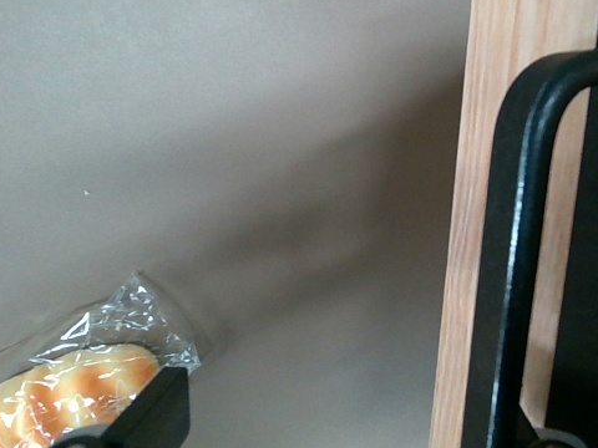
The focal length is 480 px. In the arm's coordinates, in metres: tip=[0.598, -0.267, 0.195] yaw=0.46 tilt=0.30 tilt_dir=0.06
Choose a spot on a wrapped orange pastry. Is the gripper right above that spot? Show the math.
Wrapped orange pastry: at (54, 380)
Spot straight below the gripper: (269, 201)
Gap right in the picture ≈ -0.147 m
Gap up in the picture ≈ -0.103 m
Picture right, in the arm's axes = (cos(yaw), sin(yaw)) = (cos(0.46), sin(0.46)) = (0.896, 0.444)
Picture up, in the arm's axes = (-sin(yaw), cos(yaw)) = (-0.444, 0.896)
Move = gap right * picture right + gap up * picture up = -0.147 * (0.896, 0.444) + (-0.103) * (-0.444, 0.896) = (-0.086, -0.158) m
Target = tip + move = (0.598, -0.267) + (-0.086, -0.158) = (0.512, -0.425) m
Length of the move = sqrt((-0.086)^2 + (-0.158)^2) = 0.180 m
Lined up (within 0.02 m)? 0.180 >= 0.02, so no
